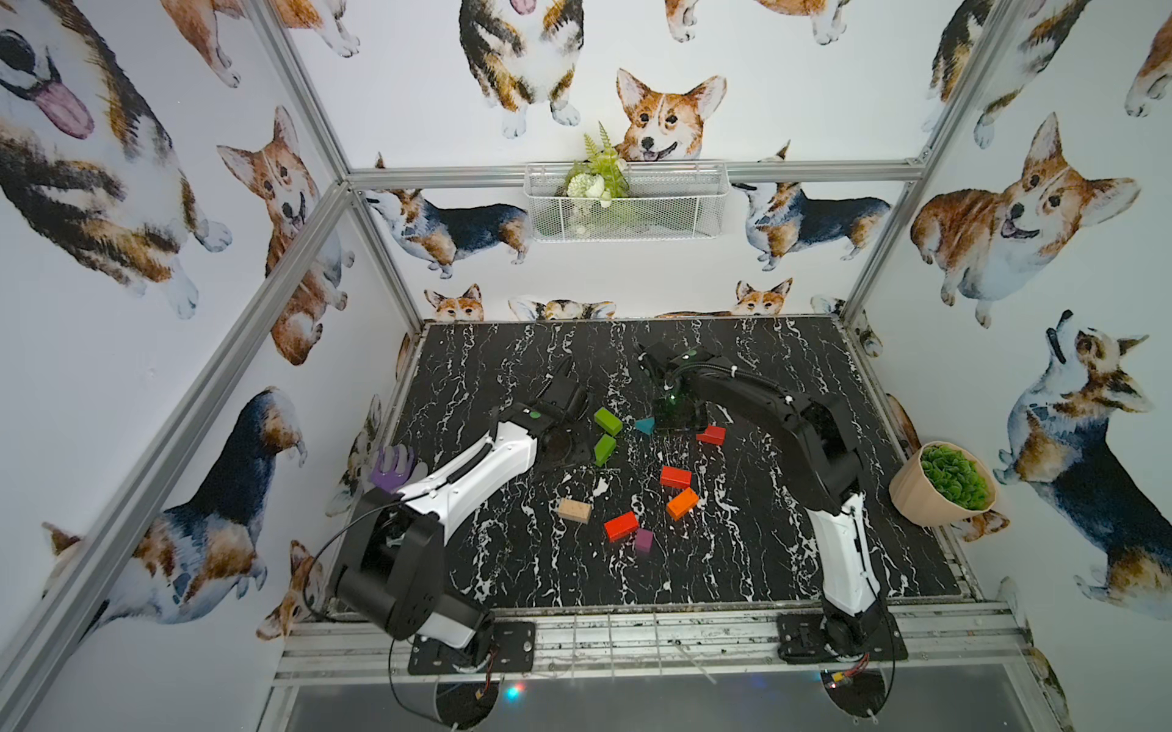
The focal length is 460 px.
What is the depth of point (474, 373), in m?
1.135
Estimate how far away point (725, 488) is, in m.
0.933
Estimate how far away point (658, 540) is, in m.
0.868
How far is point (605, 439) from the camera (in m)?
0.976
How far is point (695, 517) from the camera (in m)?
0.895
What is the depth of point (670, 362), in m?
0.730
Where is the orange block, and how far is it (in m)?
(683, 504), 0.888 m
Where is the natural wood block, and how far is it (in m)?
(577, 511), 0.877 m
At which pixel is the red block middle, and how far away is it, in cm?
(672, 477), 92.3 cm
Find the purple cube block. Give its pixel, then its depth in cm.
(645, 538), 86.2 cm
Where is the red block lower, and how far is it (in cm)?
(618, 528), 85.6 cm
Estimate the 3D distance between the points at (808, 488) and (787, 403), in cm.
10.8
